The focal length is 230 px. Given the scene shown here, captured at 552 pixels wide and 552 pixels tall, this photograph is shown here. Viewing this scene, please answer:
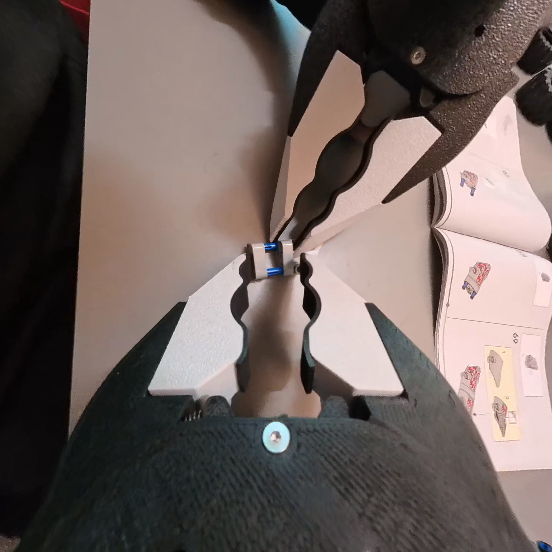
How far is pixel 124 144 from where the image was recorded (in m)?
0.149

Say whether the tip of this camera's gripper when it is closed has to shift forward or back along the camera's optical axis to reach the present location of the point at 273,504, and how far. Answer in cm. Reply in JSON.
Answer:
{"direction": "back", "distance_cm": 11.2}

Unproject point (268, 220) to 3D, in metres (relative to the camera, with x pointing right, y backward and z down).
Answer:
(-0.006, -0.167, -0.040)

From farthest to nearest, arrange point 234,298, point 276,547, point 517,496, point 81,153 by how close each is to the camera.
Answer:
point 517,496 > point 81,153 > point 234,298 > point 276,547

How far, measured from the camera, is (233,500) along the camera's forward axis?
0.135 ft

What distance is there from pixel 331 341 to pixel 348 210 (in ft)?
0.291

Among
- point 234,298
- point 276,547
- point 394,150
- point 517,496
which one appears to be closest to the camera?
point 276,547

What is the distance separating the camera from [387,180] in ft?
0.418

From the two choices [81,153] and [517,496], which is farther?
[517,496]

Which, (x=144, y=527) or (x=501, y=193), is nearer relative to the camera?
(x=144, y=527)

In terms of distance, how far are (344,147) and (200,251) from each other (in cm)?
15.0

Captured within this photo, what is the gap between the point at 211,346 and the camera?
7.4 cm

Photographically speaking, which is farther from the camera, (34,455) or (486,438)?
(486,438)

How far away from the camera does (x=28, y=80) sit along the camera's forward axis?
132 mm

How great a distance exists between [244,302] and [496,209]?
0.251m

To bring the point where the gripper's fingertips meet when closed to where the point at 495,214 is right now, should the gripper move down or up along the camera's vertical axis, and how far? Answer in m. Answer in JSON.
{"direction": "up", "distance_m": 0.041}

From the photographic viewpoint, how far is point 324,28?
0.106m

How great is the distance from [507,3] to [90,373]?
0.252 metres

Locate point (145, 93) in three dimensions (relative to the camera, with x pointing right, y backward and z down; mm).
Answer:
(-89, -158, -125)

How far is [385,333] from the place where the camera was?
79 mm

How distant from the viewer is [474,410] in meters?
0.186

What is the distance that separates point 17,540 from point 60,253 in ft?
0.716

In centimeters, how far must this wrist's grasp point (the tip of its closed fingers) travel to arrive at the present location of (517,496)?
27.2

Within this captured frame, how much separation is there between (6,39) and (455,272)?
32.3cm

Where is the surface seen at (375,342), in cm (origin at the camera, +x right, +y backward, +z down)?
(3.3, -7.6, 2.2)

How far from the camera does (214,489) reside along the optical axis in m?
0.043

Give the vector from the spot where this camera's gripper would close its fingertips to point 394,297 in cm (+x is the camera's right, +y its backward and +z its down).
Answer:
(9.5, -3.3, 3.2)
